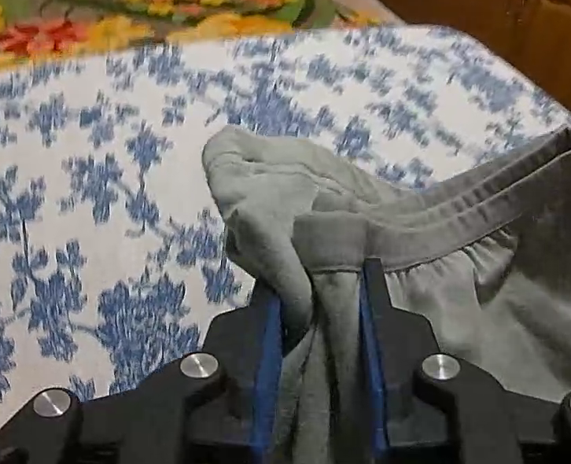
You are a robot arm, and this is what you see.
range to the spot at (507, 88) (inches) ... 17.0
the spot at (254, 102) depth value (inches) ... 14.1
dist the spot at (254, 102) to the spot at (502, 93) (inches) ... 9.6
true distance the spot at (546, 48) to the spot at (507, 88) (inches) ... 45.2
camera depth of the spot at (239, 335) (inches) ... 3.7
the spot at (502, 93) distance to camera (inches) ... 16.6
the spot at (530, 416) distance from viewpoint (inches) ... 2.8
